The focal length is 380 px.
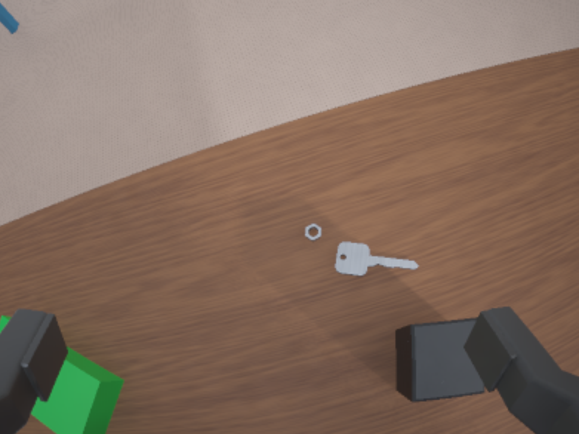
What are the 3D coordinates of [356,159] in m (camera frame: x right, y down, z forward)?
(0.047, -0.040, 0.262)

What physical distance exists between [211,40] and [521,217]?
1535mm

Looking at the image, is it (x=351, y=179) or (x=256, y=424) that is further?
(x=351, y=179)

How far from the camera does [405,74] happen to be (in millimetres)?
1292

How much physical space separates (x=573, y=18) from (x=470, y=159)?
1846 millimetres

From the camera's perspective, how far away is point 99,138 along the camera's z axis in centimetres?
139.0

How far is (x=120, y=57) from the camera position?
1.542 m

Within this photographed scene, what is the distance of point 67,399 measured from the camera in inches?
7.83

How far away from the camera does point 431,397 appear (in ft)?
0.512

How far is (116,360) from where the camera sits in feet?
0.770

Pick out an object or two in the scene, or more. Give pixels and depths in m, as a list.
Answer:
- key (363, 259): 0.234 m
- block (436, 362): 0.161 m
- nut (310, 228): 0.246 m

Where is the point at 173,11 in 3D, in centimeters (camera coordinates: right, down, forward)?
(-53.5, -99.6, 159.8)

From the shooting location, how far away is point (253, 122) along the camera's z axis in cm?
130.5

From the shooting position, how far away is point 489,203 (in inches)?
9.37

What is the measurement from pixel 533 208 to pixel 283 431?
0.724 ft

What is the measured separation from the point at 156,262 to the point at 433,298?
0.612ft

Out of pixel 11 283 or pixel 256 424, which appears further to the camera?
pixel 11 283
